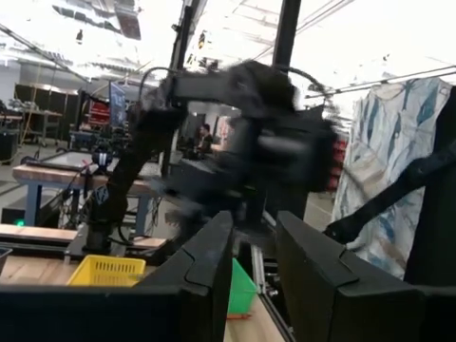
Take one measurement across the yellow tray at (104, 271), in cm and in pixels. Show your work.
True size ≈ 12.3 cm
Edge pixels: (76, 270), (144, 272)
Size in pixels = sqrt((144 - 76)^2 + (272 - 270)^2) = 68 px
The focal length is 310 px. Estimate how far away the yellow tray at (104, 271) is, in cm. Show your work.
Distance = focal length * true size / size in pixels = 310 * 12.3 / 68 = 56.1 cm
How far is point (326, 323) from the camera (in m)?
0.06
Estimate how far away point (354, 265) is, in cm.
6.6
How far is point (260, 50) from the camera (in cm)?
458.3
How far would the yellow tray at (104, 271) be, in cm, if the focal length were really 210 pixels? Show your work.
Distance = focal length * true size / size in pixels = 210 * 12.3 / 68 = 38.0 cm
